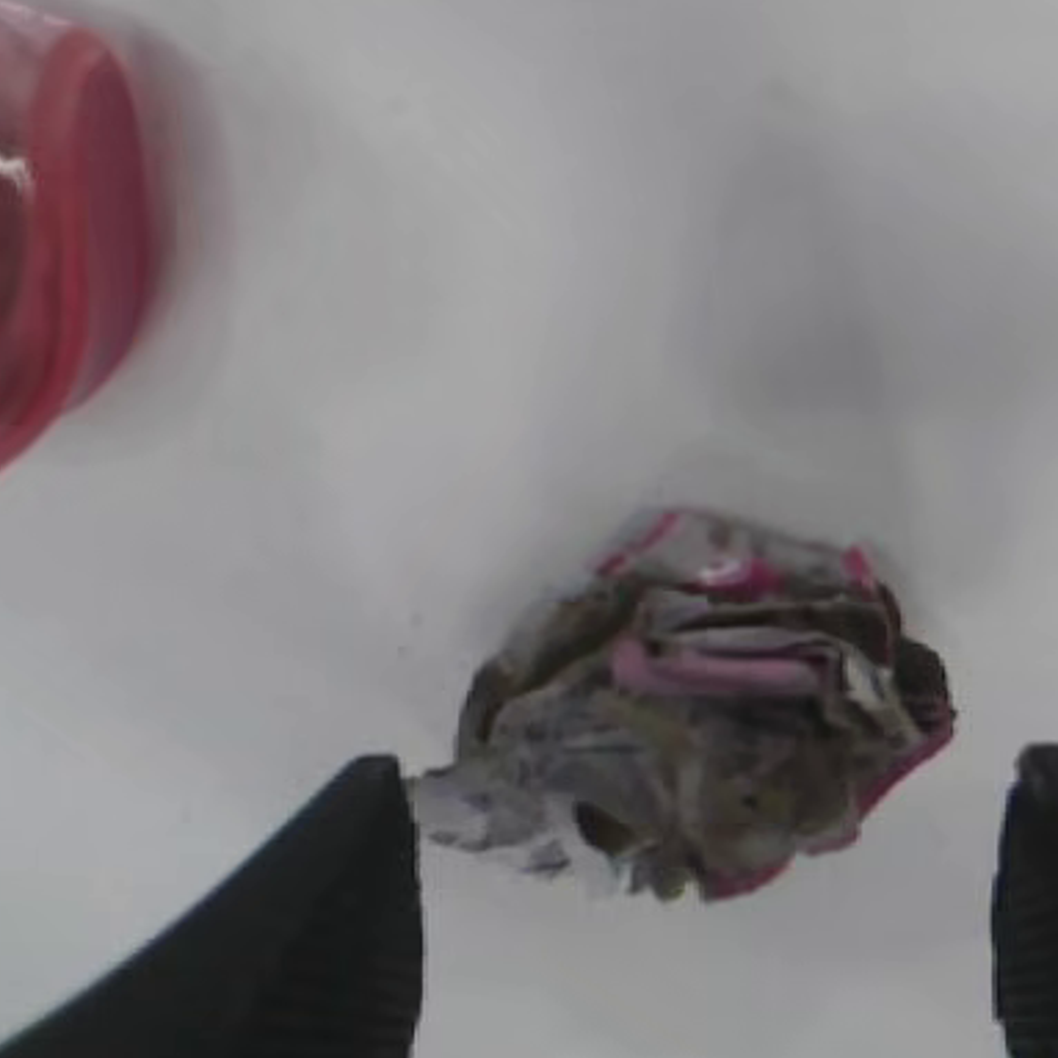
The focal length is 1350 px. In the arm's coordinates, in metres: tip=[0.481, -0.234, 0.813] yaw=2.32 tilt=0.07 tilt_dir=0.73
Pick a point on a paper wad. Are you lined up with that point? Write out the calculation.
Paper wad: at (689, 700)
Where the gripper would land: (698, 789)
Error right in the image ≈ 0.000 m
Error up in the image ≈ 0.006 m
Image right, in the arm's axes = (cos(yaw), sin(yaw)) = (cos(2.32), sin(2.32)) = (-0.681, 0.732)
Image up, in the arm's axes = (-sin(yaw), cos(yaw)) = (-0.732, -0.681)
Move = error right × image right + error up × image up = 0.000 × (-0.681, 0.732) + 0.006 × (-0.732, -0.681) = (-0.004, -0.004) m
Target = tip + move = (0.481, -0.234) + (-0.004, -0.004) = (0.477, -0.238) m
Length of the move = √((-0.004)² + (-0.004)²) = 0.006 m
Lined up (within 0.02 m)? 0.006 < 0.02, so yes
